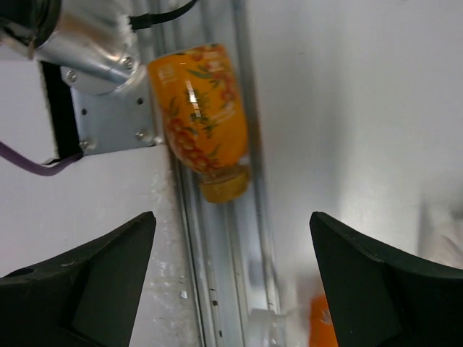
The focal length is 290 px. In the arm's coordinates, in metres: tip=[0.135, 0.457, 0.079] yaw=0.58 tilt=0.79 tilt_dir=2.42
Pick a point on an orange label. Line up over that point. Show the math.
Orange label: pixel (193, 79)
Going straight down, the gripper lands at: (260, 194)
Gap right in the image ~ -0.034 m
Gap up in the image ~ 0.082 m
Image right, in the arm's axes = (cos(yaw), sin(yaw)) = (cos(0.58), sin(0.58)) = (0.836, 0.548)
Image up, in the arm's axes = (-sin(yaw), cos(yaw)) = (-0.548, 0.836)
Move = gap right * image right + gap up * image up = -0.034 * (0.836, 0.548) + 0.082 * (-0.548, 0.836) = (-0.073, 0.050) m
New position = tip + move = (0.135, 0.457) + (-0.073, 0.050) = (0.062, 0.507) m
Distance to move = sqrt((-0.073)**2 + 0.050**2) = 0.088 m
Lined up already (within 0.02 m)? 0.088 >= 0.02, so no
